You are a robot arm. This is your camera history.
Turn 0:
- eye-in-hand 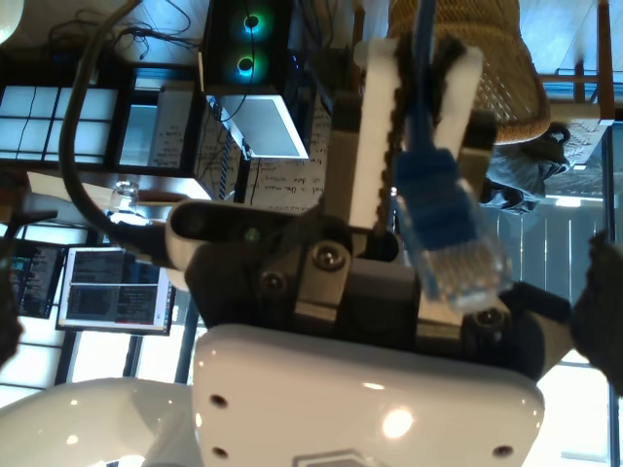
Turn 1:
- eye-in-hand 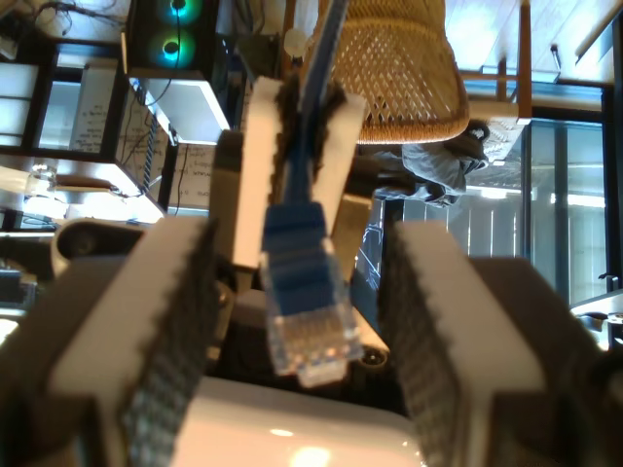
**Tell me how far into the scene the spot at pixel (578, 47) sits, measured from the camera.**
2.18 meters

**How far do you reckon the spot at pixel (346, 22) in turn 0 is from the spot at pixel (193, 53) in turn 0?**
0.69 meters

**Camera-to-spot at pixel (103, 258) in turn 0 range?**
2.14 meters

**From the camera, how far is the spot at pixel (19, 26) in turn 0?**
2.40 meters

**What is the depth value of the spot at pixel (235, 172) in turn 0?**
2.31 meters

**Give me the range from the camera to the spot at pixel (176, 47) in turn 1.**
1.68 meters

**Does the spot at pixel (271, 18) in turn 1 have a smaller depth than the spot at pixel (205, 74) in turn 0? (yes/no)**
no

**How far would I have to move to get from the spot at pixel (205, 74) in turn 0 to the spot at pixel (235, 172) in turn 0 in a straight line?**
0.62 meters

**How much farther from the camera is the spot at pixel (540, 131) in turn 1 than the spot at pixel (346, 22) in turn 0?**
0.72 meters

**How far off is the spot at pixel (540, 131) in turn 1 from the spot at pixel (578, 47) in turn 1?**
0.69 meters

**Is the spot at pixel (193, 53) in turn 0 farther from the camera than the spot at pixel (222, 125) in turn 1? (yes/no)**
yes

